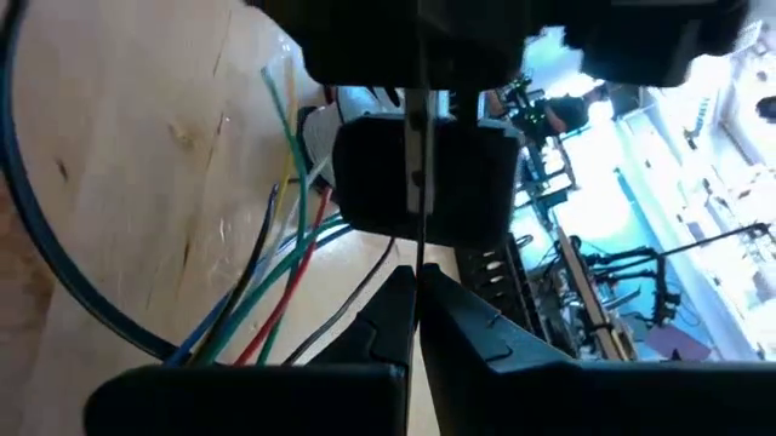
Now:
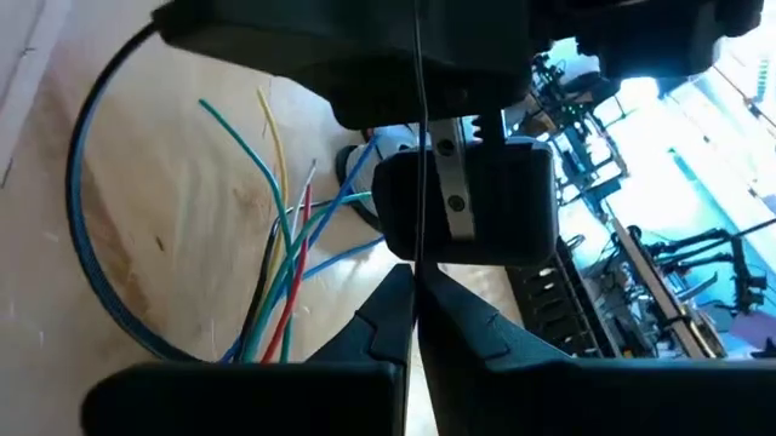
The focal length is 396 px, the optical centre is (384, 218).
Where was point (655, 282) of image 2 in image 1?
[587, 291]
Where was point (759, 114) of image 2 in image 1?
[695, 148]
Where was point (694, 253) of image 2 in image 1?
[624, 267]
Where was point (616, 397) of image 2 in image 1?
on the gripper
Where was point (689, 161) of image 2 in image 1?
[630, 183]
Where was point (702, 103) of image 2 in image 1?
[649, 130]
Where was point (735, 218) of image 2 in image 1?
[662, 239]
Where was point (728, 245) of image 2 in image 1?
[653, 262]
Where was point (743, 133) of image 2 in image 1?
[681, 163]
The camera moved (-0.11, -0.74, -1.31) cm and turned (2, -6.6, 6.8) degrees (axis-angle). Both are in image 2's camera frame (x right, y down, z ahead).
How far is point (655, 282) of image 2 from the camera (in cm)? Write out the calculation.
Same point in image 1: (587, 291)
Lens distortion: small
Without the rotation = (587, 291) rotated by (-2, 6.6, -6.8) degrees = (659, 282)
Disparity in x = 659 − 655 = 4 px, too small to triangulate
Estimated depth ≈ 138.9 cm
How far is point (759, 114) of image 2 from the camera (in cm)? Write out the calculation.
Same point in image 1: (695, 148)
Lens distortion: small
Without the rotation = (695, 148) rotated by (-2, 6.6, -6.8) degrees = (762, 113)
Disparity in x = 762 − 759 = 3 px, too small to triangulate
Estimated depth ≈ 268.3 cm
